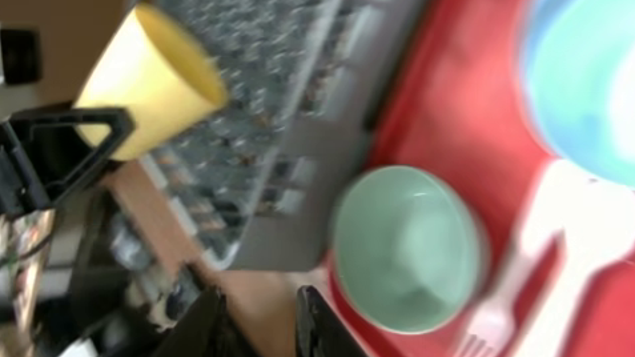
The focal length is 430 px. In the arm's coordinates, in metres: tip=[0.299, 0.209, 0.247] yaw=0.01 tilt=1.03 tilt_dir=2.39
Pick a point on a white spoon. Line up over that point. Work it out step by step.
White spoon: at (605, 223)
Where the gripper would land: (587, 263)
Gap right in the picture ≈ 0.011 m
Gap up in the picture ≈ 0.023 m
Picture right, in the arm's axes = (cos(yaw), sin(yaw)) = (cos(0.01), sin(0.01)) = (1.000, 0.010)
Picture up, in the arm's axes = (-sin(yaw), cos(yaw)) = (-0.010, 1.000)
Move = gap right × picture right + gap up × picture up = 0.011 × (1.000, 0.010) + 0.023 × (-0.010, 1.000) = (0.011, 0.023) m
Goal = tip + move = (0.299, 0.209) + (0.011, 0.023) = (0.310, 0.232) m
Length of the move = √(0.011² + 0.023²) = 0.025 m
Already lined up (within 0.02 m)? 0.025 ≥ 0.02, so no
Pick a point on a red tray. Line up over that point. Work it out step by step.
Red tray: at (454, 133)
Where the gripper would land: (587, 263)
Gap right in the picture ≈ -0.078 m
Gap up in the picture ≈ 0.094 m
Picture right, in the arm's axes = (cos(yaw), sin(yaw)) = (cos(0.01), sin(0.01)) = (1.000, 0.010)
Picture up, in the arm's axes = (-sin(yaw), cos(yaw)) = (-0.010, 1.000)
Move = gap right × picture right + gap up × picture up = -0.078 × (1.000, 0.010) + 0.094 × (-0.010, 1.000) = (-0.079, 0.093) m
Goal = tip + move = (0.299, 0.209) + (-0.079, 0.093) = (0.220, 0.302) m
Length of the move = √((-0.079)² + 0.093²) = 0.122 m
Already lined up (within 0.02 m)? 0.122 ≥ 0.02, so no
